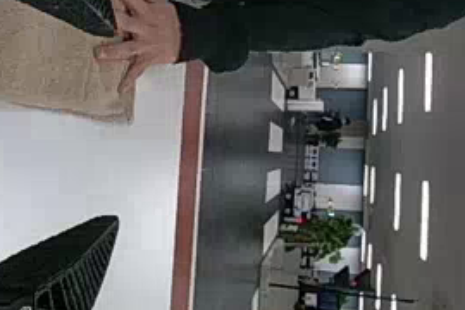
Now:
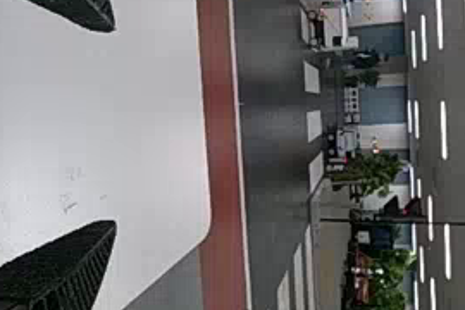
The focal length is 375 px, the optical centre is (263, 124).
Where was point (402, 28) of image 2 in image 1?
[365, 95]
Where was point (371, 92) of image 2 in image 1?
[331, 152]
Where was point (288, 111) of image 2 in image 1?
[249, 168]
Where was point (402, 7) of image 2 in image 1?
[367, 76]
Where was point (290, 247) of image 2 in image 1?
out of view
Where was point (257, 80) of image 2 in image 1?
[223, 142]
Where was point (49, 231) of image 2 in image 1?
out of view
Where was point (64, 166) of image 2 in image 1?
out of view
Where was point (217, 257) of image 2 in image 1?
out of view
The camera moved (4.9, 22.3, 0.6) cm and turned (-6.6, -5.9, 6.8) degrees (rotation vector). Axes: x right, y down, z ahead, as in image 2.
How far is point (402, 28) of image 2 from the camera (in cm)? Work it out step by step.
Match in image 1: (365, 95)
Lens distortion: small
Without the rotation = (365, 95) rotated by (6.6, 5.9, -6.8) degrees = (403, 34)
Shift in y = 34 − 28 = 6 px, too small to triangulate
Depth by eye ≈ 976.9 cm
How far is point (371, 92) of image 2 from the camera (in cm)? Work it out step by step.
Match in image 1: (331, 152)
Lens distortion: small
Without the rotation = (331, 152) rotated by (6.6, 5.9, -6.8) degrees = (372, 98)
Shift in y = 98 − 92 = 6 px, too small to triangulate
Depth by eye ≈ 1043.0 cm
